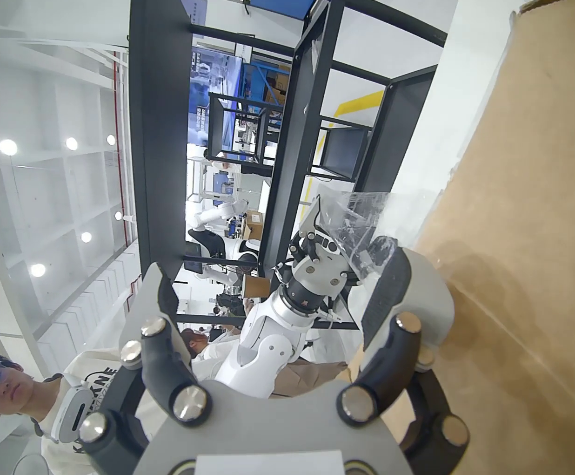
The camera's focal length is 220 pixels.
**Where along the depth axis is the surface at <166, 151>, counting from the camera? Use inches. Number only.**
21.2

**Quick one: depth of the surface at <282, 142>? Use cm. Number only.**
70.0

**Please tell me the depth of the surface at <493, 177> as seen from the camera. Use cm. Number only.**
9.3

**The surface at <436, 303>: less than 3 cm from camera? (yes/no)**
No.

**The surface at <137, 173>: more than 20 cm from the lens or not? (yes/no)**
Yes.

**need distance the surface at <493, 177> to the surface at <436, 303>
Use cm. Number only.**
6.5

